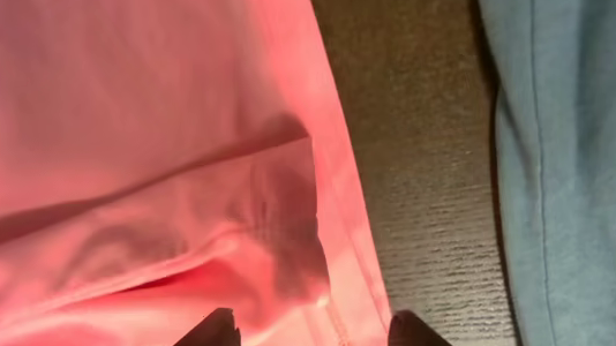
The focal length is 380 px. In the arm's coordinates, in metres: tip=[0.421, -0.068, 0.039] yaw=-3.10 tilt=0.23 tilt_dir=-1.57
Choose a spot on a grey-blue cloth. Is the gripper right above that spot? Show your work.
Grey-blue cloth: pixel (587, 38)
Where the gripper would land: (310, 264)
Offset right in the picture: about 0.085 m
Offset up in the picture: about 0.077 m
Picture right, in the arm's axes = (cos(yaw), sin(yaw)) = (cos(-3.10), sin(-3.10)) = (-0.999, -0.042)
Picture up, in the arm's axes = (-sin(yaw), cos(yaw)) = (0.042, -0.999)
Move = offset right * picture right + offset up * picture up = 0.085 * (-0.999, -0.042) + 0.077 * (0.042, -0.999) = (-0.082, -0.080) m
Target = tip + move = (0.421, -0.068) + (-0.082, -0.080) = (0.339, -0.148) m
Length of the move = sqrt((-0.082)^2 + (-0.080)^2) = 0.115 m
Lined up (within 0.02 m)? 0.115 >= 0.02, so no
